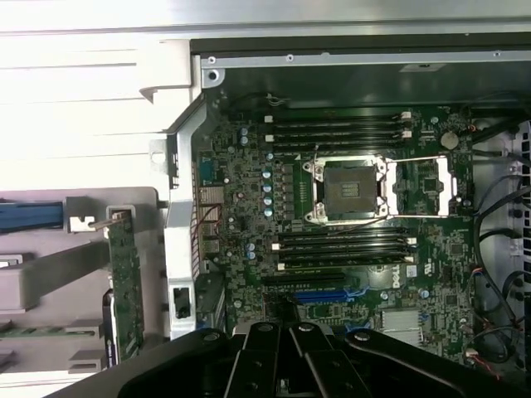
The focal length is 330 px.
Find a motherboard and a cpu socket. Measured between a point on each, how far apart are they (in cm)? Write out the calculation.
Motherboard: at (336, 211), depth ≈ 36.0 cm
Cpu socket: at (353, 192), depth ≈ 36.0 cm
Offset across the image ≈ 2.8 cm
Depth offset = 36.0 - 36.0 = 0.0 cm
Distance = sqrt(offset across the image^2 + depth offset^2) = sqrt(2.8^2 + 0.0^2) = 2.8 cm
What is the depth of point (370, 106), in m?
0.36
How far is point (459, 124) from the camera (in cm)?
36.3
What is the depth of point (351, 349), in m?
0.10
